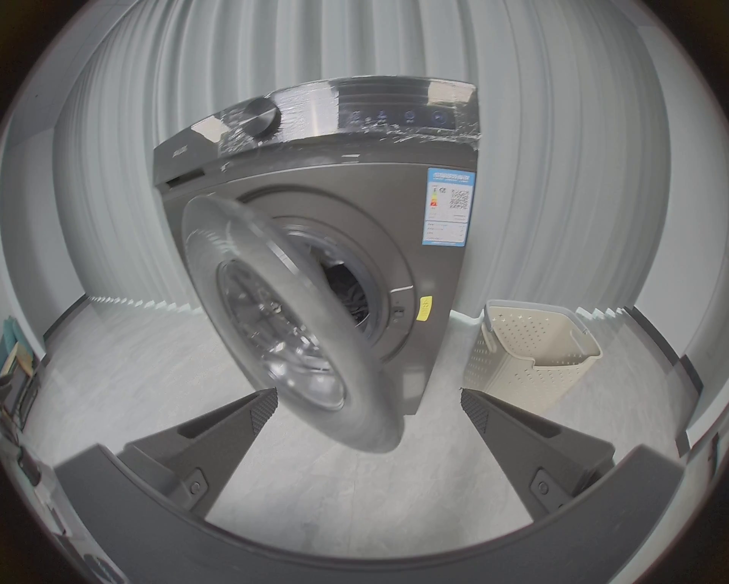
the camera and point column 454, row 316 less than 200 cm apart?
Answer: Yep.
What's the extra depth of point column 405, row 323 beyond point column 295, row 149? (Unit: centimeters) Just the number.
Answer: 15.7
Check whether point column 401, row 284 lies at a greater depth than point column 499, row 232.
Answer: Nope.
Of point column 349, row 137 and point column 463, row 292, which one is farther from the camera?
Answer: point column 463, row 292
Between point column 401, row 284 and point column 349, row 137, how far is it? (Unit: centimeters) Just the number.
Answer: 23.8
